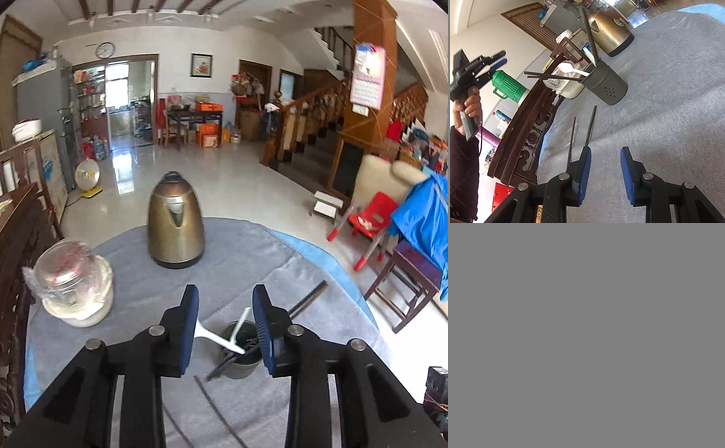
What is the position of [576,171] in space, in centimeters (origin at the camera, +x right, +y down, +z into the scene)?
(-0.8, 4.0, 8.6)

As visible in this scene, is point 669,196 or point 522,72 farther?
point 522,72

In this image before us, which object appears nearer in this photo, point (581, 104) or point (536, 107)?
point (581, 104)

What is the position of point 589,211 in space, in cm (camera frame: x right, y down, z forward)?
(-0.1, 17.2, 19.3)

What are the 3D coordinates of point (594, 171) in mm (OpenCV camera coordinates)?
(11, 116, 247)

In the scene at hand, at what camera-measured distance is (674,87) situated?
198 millimetres

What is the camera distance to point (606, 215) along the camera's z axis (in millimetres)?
164

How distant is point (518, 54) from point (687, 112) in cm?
237.6

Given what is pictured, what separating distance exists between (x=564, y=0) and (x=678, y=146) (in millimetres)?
3504

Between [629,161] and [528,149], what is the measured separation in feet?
2.046

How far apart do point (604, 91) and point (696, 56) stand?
0.213 metres

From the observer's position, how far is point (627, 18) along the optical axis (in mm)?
3447

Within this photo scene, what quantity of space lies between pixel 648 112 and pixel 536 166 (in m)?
0.577

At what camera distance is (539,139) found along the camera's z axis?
0.666 meters

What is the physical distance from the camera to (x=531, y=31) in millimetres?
2283

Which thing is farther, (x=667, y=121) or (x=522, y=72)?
(x=522, y=72)

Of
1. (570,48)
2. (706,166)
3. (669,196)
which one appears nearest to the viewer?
(669,196)

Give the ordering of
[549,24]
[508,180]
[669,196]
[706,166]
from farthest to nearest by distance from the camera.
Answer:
1. [549,24]
2. [508,180]
3. [706,166]
4. [669,196]

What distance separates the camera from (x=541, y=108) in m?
0.740

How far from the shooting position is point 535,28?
238.1 centimetres

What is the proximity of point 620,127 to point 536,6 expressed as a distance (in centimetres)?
398.2

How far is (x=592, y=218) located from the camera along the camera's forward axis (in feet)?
0.588

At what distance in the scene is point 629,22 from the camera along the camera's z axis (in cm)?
336.2
